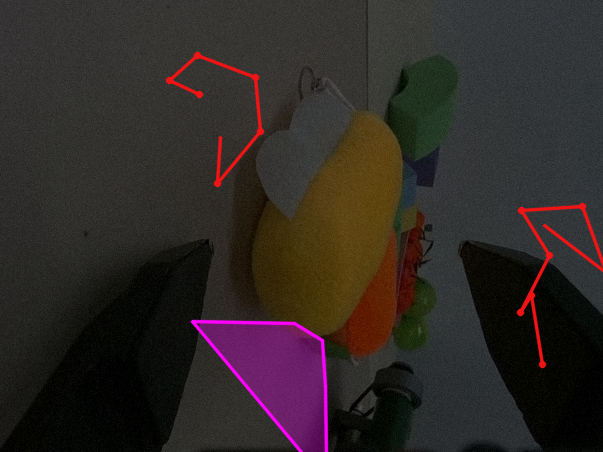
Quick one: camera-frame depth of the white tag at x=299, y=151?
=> about 12.6cm
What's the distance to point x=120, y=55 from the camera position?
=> about 8.2cm
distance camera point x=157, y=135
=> about 9.4cm
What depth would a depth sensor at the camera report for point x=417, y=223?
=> about 53.5cm
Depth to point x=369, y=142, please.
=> about 13.8cm
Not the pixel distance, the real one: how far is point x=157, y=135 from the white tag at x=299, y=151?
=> about 4.8cm
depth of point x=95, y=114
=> about 7.8cm
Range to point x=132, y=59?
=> about 8.4cm
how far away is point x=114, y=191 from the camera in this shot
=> about 8.5cm
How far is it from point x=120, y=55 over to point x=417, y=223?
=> about 50.0cm
